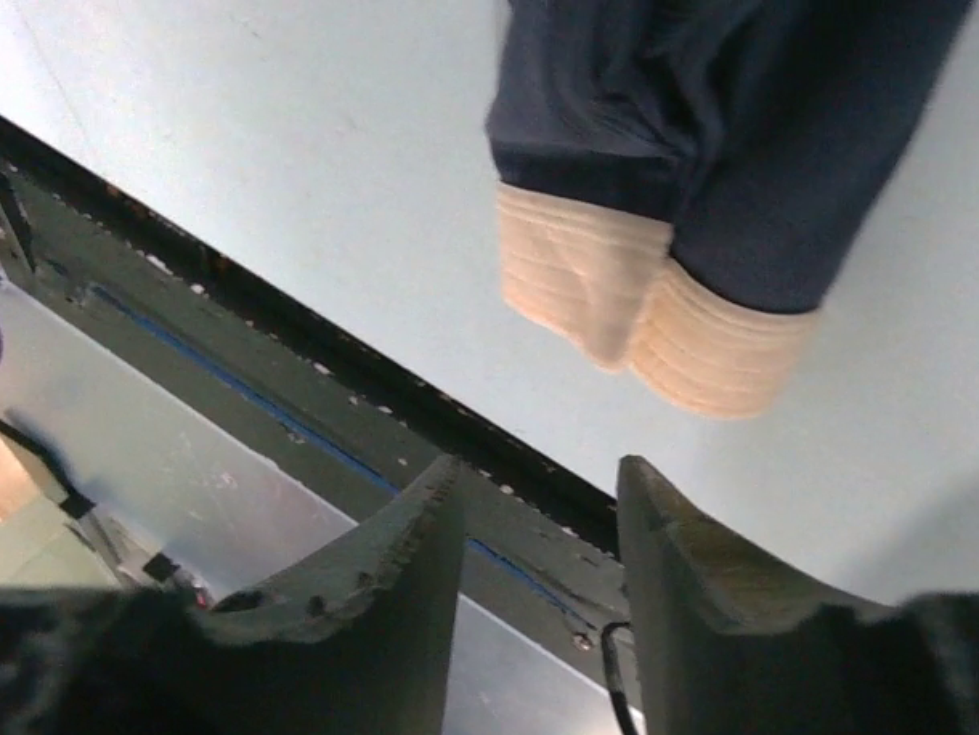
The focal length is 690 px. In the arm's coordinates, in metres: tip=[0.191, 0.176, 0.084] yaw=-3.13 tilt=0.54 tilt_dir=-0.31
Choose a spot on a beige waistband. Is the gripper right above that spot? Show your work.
Beige waistband: pixel (593, 281)
Spot straight below the gripper: (636, 345)
Offset right in the image ≈ -0.010 m
Offset up in the image ≈ 0.022 m
Image right, in the arm's axes = (cos(yaw), sin(yaw)) = (cos(-3.13), sin(-3.13)) = (-1.000, -0.012)
Image up, in the arm's axes = (-sin(yaw), cos(yaw)) = (0.012, -1.000)
Move = offset right × image right + offset up × image up = -0.010 × (-1.000, -0.012) + 0.022 × (0.012, -1.000) = (0.010, -0.022) m
New position = tip + move = (0.191, 0.176) + (0.010, -0.022) = (0.201, 0.154) m
Length of the move = √(0.010² + (-0.022)²) = 0.024 m
Lined up (within 0.02 m)? 0.024 ≥ 0.02, so no
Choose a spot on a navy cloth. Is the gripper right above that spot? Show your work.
Navy cloth: pixel (711, 116)
Spot straight below the gripper: (636, 345)
Offset right in the image ≈ 0.010 m
Offset up in the image ≈ 0.062 m
Image right, in the arm's axes = (cos(yaw), sin(yaw)) = (cos(-3.13), sin(-3.13)) = (-1.000, -0.012)
Image up, in the arm's axes = (-sin(yaw), cos(yaw)) = (0.012, -1.000)
Move = offset right × image right + offset up × image up = 0.010 × (-1.000, -0.012) + 0.062 × (0.012, -1.000) = (-0.009, -0.062) m
New position = tip + move = (0.191, 0.176) + (-0.009, -0.062) = (0.182, 0.114) m
Length of the move = √((-0.009)² + (-0.062)²) = 0.063 m
Lined up (within 0.02 m)? 0.063 ≥ 0.02, so no
